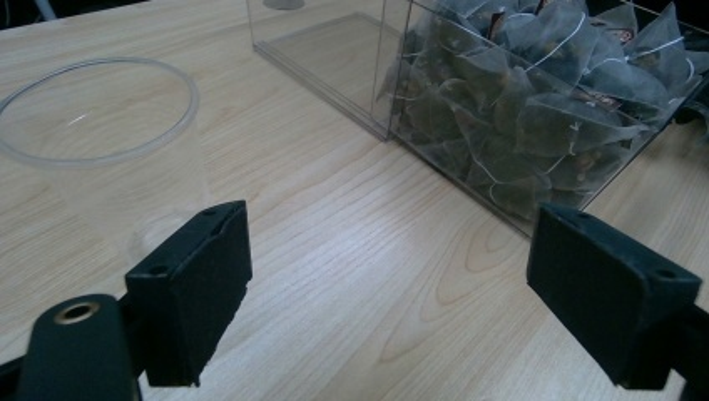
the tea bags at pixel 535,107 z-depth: 18.8 centimetres.
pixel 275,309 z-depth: 19.0 centimetres.
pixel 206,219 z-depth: 8.4 centimetres.
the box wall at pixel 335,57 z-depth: 27.8 centimetres.
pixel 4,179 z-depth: 23.0 centimetres.
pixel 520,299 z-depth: 20.5 centimetres.
